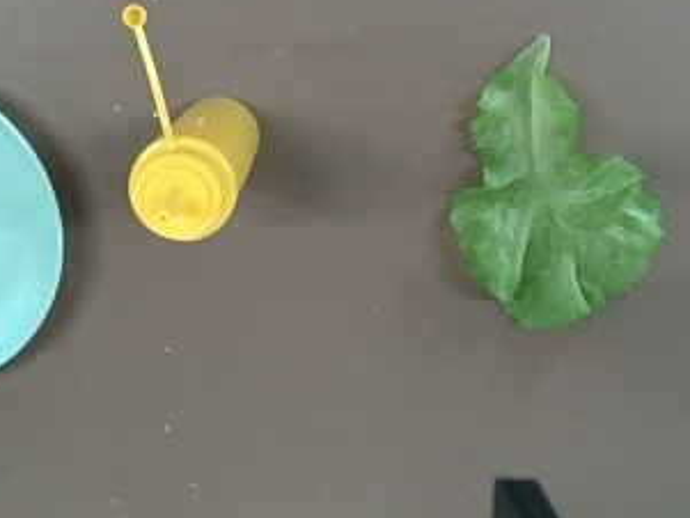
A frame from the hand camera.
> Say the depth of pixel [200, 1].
about 0.497 m
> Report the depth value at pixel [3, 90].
about 0.509 m
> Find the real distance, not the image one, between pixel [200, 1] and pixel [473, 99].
about 0.169 m
